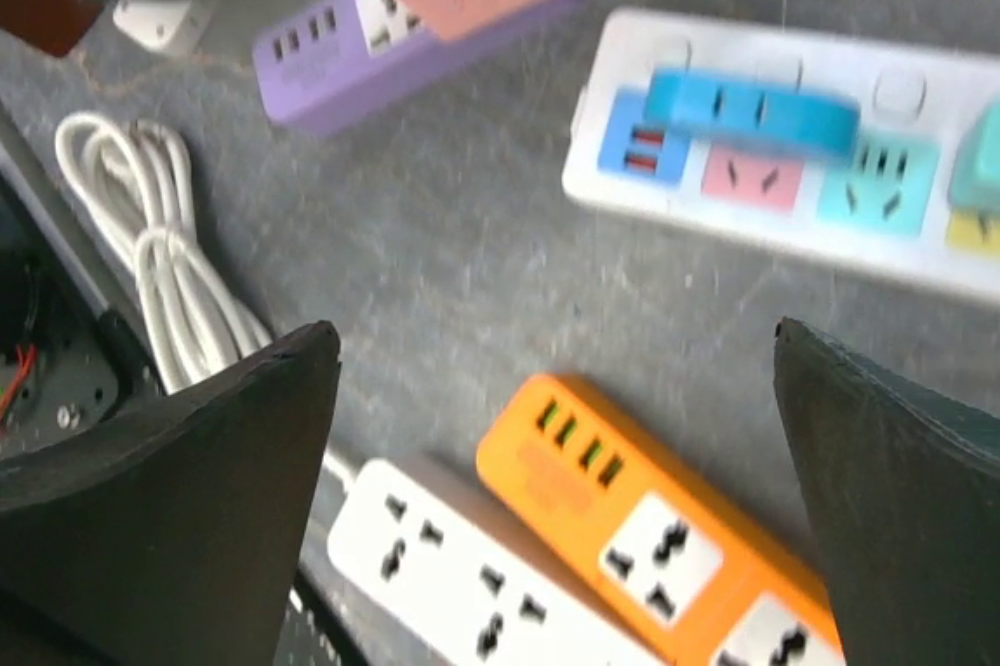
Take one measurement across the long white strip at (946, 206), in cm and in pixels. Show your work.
Actual size ≈ 7.9 cm
Edge pixels: (927, 288), (983, 57)
Size in the image = √((983 - 927)² + (288 - 57)²) = 238 px
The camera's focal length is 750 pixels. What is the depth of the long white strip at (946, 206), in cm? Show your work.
Depth = focal length × actual size / size in the image = 750 × 7.9 / 238 = 24.9 cm
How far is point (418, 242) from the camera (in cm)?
35.0
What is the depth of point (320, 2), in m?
0.354
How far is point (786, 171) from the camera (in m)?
0.266
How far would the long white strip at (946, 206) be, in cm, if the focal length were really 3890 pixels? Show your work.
Depth = focal length × actual size / size in the image = 3890 × 7.9 / 238 = 129.1 cm
